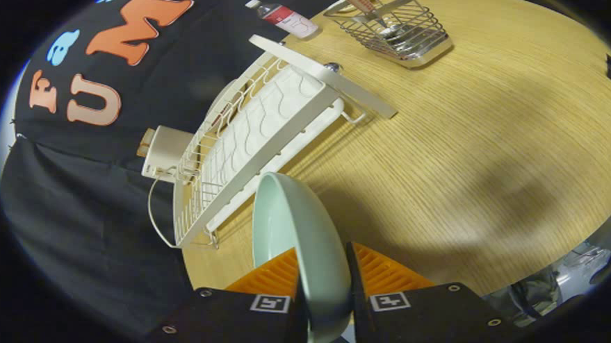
Query: Is the point at <427, 158> set back farther from the camera than the point at <486, 285>? Answer in JSON.
Result: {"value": true}
Query: Is the point at <416, 126> set back farther from the camera than the point at <484, 247>? Answer in JSON.
Result: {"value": true}
Query: Is the point at <135, 188> set back farther from the camera than the point at <512, 153>? Answer in JSON.
Result: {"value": true}
